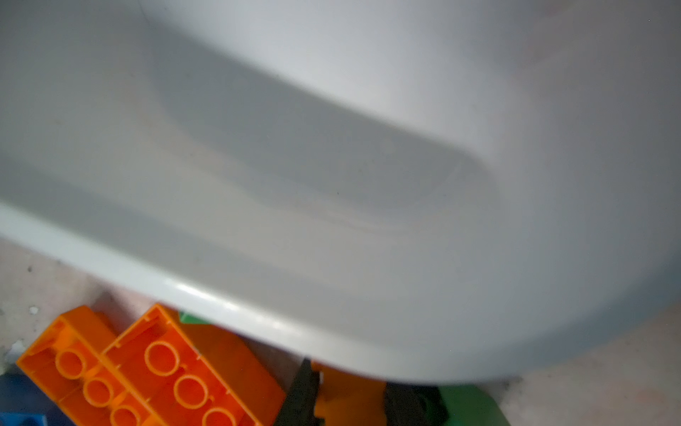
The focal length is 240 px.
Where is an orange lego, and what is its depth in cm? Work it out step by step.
Location: (348, 404)
Opposite edges: (317, 393), (383, 393)
Size in the image = 383 − 317 = 66 px
True size ≈ 2.1 cm
Distance from the camera = focal length × true size / size in the image = 240 × 2.1 / 66 = 7.6 cm
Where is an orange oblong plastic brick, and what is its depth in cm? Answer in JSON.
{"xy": [188, 369], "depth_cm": 9.3}
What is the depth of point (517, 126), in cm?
9.0
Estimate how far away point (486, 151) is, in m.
0.092
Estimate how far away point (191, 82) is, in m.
0.093
